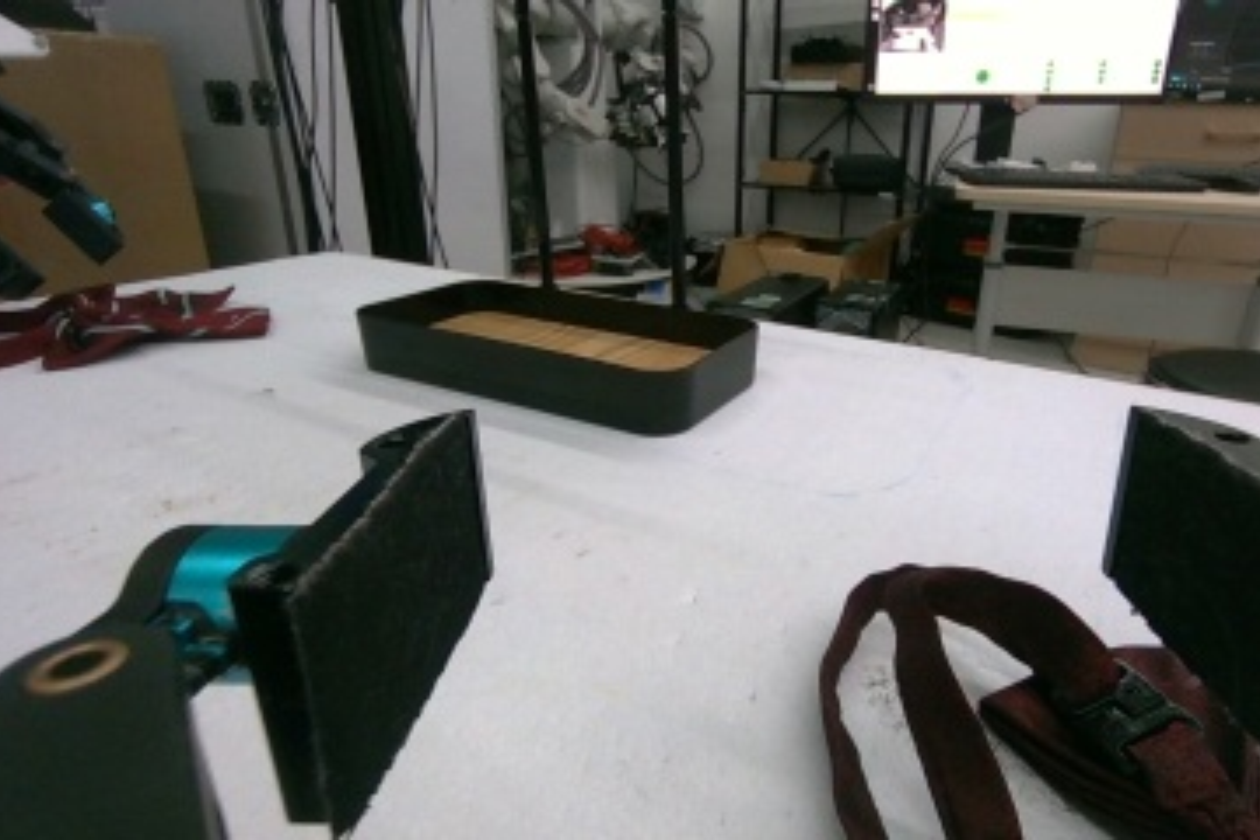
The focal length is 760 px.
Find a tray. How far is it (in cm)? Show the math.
Location: (600, 337)
Edges: (363, 326), (751, 384)
Span in pixels = √((751 - 363)² + (384 - 326)²) = 392 px
True span ≈ 19.9 cm
Depth = focal length · true span / span in pixels = 760 · 19.9 / 392 = 38.6 cm
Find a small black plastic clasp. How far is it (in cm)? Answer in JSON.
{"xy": [1128, 715], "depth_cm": 15.5}
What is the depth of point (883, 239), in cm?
268.4
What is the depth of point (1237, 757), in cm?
15.0
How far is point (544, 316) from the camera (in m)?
0.456
